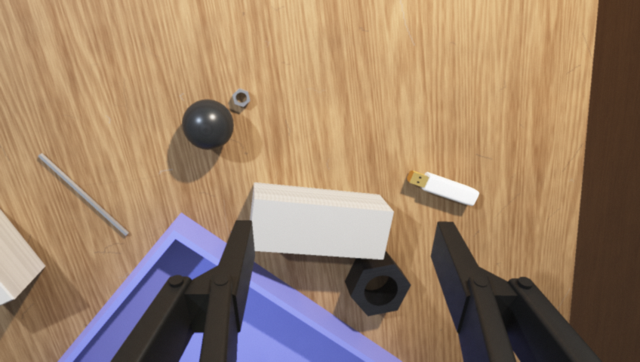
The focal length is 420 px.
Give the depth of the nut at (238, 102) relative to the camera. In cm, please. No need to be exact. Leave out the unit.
26
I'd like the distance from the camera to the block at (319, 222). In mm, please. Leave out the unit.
261
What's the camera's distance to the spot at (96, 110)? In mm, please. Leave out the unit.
251
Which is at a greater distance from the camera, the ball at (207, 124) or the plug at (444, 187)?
plug
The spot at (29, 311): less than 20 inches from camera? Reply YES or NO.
YES
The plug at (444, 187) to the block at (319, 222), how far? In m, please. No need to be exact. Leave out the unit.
0.09
